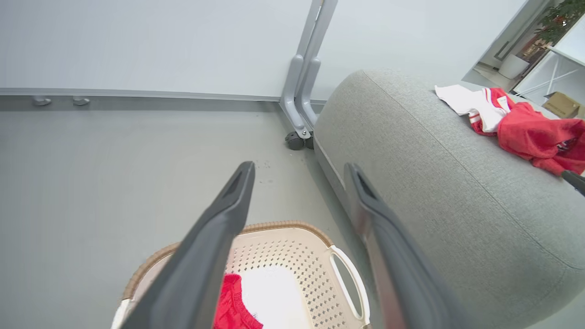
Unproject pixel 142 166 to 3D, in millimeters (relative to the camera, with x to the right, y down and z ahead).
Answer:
(-361, 23, 532)

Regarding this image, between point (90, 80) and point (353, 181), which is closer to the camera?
point (353, 181)

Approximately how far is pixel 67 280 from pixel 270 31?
692 millimetres

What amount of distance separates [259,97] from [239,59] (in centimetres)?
14.8

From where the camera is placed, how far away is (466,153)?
34.9cm

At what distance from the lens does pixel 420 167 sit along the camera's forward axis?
371 mm

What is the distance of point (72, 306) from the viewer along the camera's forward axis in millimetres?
327

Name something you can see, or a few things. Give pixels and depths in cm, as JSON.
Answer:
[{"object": "dark caster", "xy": [295, 140], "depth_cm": 71.7}]

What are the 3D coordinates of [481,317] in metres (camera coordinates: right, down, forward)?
(0.270, 0.232, 0.303)

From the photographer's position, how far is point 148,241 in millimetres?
428

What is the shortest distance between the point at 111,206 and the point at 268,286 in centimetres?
35.8

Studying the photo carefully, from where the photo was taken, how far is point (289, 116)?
29.28 inches

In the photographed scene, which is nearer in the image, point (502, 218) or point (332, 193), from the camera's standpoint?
point (502, 218)

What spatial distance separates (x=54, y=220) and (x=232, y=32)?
1.855 feet

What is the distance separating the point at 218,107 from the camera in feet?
2.522

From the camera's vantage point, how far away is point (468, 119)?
404 millimetres

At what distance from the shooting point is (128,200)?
0.468m

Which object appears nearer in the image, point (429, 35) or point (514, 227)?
point (514, 227)
